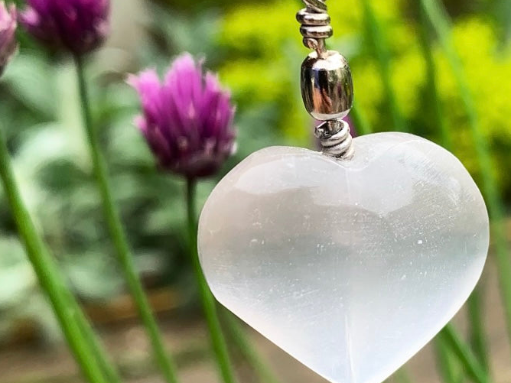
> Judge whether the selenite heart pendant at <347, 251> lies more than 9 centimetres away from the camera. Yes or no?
yes
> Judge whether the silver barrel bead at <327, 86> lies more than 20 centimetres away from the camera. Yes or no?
no
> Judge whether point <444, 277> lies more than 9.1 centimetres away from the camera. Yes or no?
yes
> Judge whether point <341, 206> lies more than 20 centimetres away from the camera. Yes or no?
no
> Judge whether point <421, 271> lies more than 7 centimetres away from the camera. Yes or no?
yes
